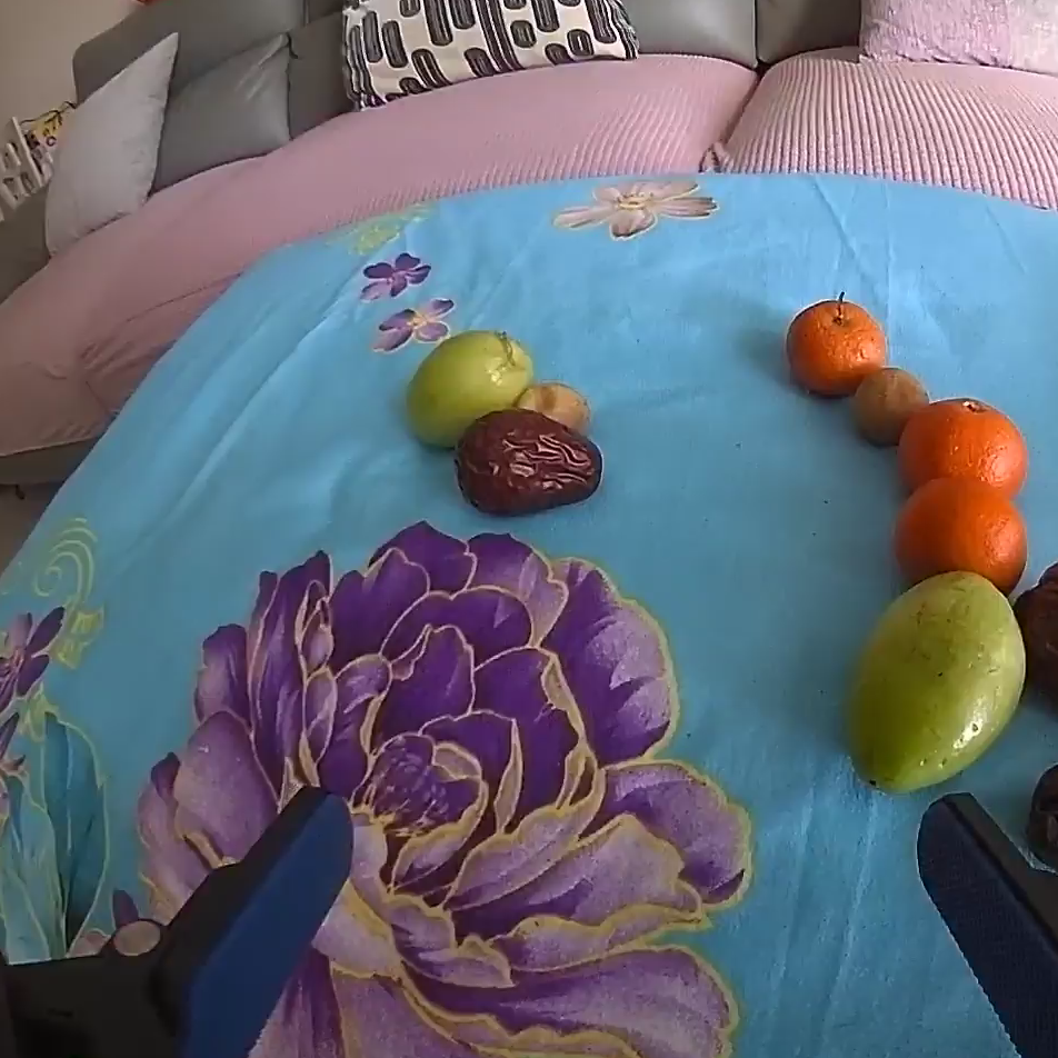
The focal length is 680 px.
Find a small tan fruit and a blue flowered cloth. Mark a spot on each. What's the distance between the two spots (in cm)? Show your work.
Small tan fruit: at (555, 406), depth: about 22.0 cm
Blue flowered cloth: at (708, 278), depth: about 27.7 cm
Offset in the image plane: about 9.7 cm
Depth offset = 27.7 - 22.0 = 5.7 cm
Straight-line distance = sqrt(offset in the image plane^2 + depth offset^2) = sqrt(9.7^2 + 5.7^2) = 11.3 cm
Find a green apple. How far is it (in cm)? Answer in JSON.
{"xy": [469, 389], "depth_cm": 21.9}
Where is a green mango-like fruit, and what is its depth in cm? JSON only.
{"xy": [936, 680], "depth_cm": 12.9}
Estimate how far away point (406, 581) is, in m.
0.201
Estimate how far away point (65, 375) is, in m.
0.635
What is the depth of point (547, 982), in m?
0.130
